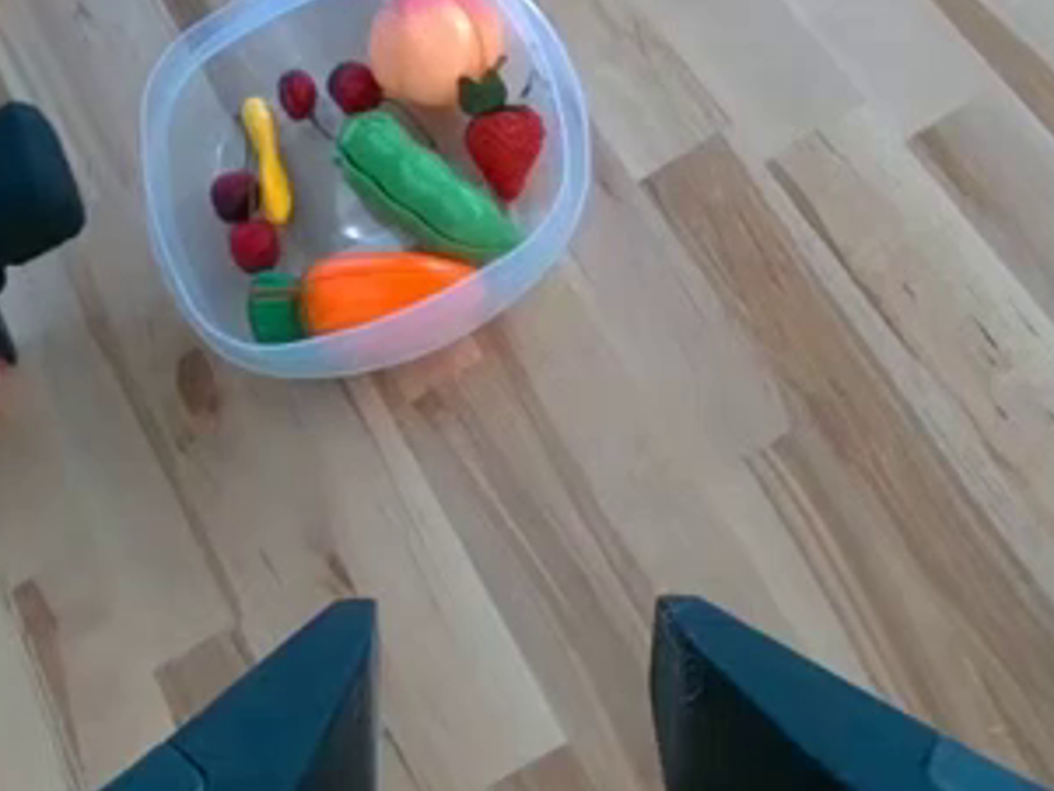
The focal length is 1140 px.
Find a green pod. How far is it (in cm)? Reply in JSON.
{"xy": [404, 173], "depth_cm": 44.3}
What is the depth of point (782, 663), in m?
0.089
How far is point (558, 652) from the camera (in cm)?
41.7
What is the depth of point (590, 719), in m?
0.408
